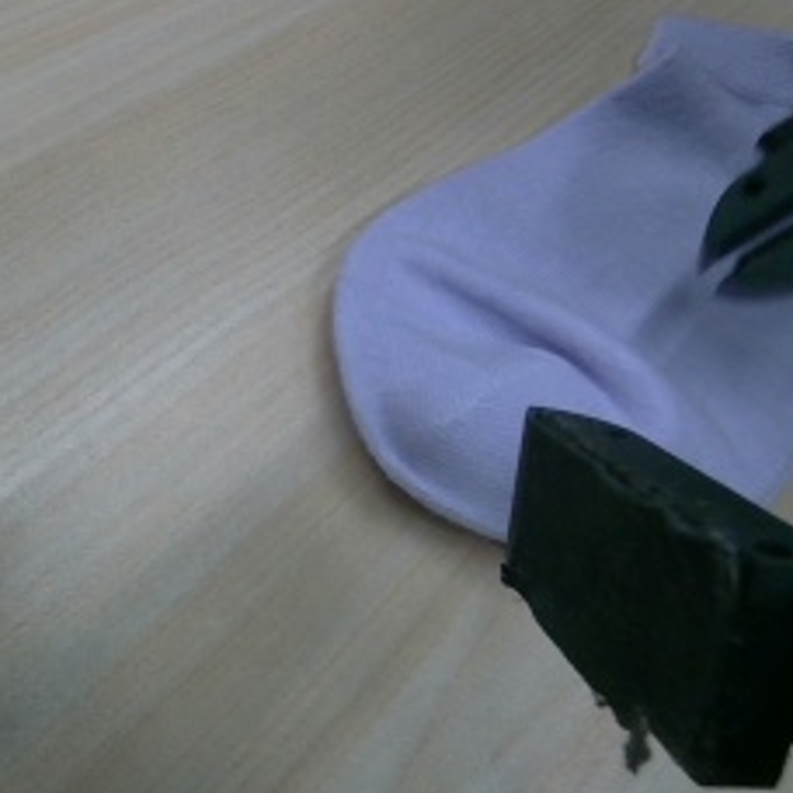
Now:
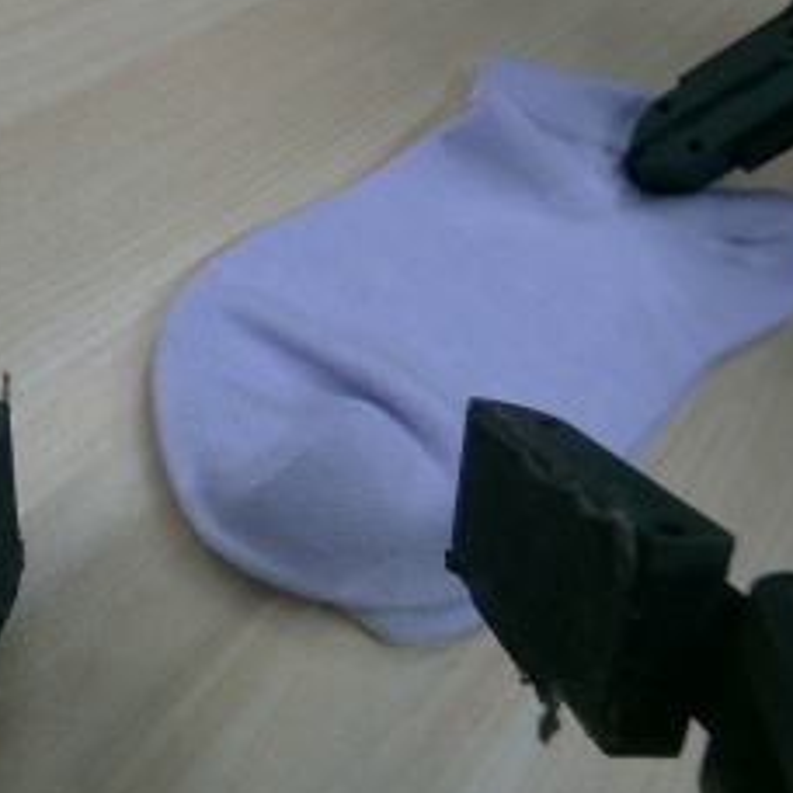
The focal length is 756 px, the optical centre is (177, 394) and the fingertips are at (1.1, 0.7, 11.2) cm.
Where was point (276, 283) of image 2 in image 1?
[450, 236]
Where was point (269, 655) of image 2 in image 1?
[461, 598]
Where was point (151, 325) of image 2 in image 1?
[329, 276]
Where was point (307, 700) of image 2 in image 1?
[505, 642]
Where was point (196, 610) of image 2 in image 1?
[388, 553]
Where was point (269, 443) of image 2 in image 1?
[456, 383]
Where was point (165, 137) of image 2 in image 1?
[325, 98]
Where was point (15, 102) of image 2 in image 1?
[181, 67]
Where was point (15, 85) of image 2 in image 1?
[179, 50]
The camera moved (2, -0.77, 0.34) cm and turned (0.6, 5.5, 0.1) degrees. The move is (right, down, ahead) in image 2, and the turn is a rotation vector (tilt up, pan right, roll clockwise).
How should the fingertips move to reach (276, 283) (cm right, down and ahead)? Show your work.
Same point in image 1: (450, 236)
Lens distortion: small
Without the rotation = (450, 236) rotated by (-0.6, -5.5, -0.1) degrees = (370, 248)
Shift in x = 370 - 276 = 94 px
Pixels from centre = 370 - 177 = 193 px
Depth = (focal length × move right - pixels from centre × move ahead) / shift = (756 × 2 - 193 × 0.34) / 94 = (1512 - 65.62) / 94 = 1446.38 / 94 = 15.4 cm
Right of the camera = (x - centre x) × depth / focal length = (276 - 177) × 15.4 / 756 = 2.0 cm
Down from the camera = (y - centre y) × depth / focal length = (283 - 394) × 15.4 / 756 = -2.3 cm
From the fingertips = (right, down, depth) - fingertips = (2.0, -2.3, 15.4) - (1.1, 0.7, 11.2) = (0.9, -3.0, 4.2) cm
Is that point where the fingertips would close? no
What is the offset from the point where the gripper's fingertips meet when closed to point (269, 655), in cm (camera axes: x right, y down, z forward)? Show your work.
Same point in image 1: (461, 598)
Lens distortion: small
Without the rotation = (461, 598) rotated by (-0.6, -5.5, -0.1) degrees = (382, 600)
Shift in x = 382 - 269 = 113 px
Pixels from centre = 382 - 177 = 205 px
Depth = (focal length × move right - pixels from centre × move ahead) / shift = (756 × 2 - 205 × 0.34) / 113 = (1512 - 69.7) / 113 = 1442.3 / 113 = 12.8 cm
Right of the camera = (x - centre x) × depth / focal length = (269 - 177) × 12.8 / 756 = 1.6 cm
Down from the camera = (y - centre y) × depth / focal length = (655 - 394) × 12.8 / 756 = 4.4 cm
From the fingertips = (right, down, depth) - fingertips = (1.6, 4.4, 12.8) - (1.1, 0.7, 11.2) = (0.5, 3.7, 1.6) cm
Is that point where the fingertips would close? no
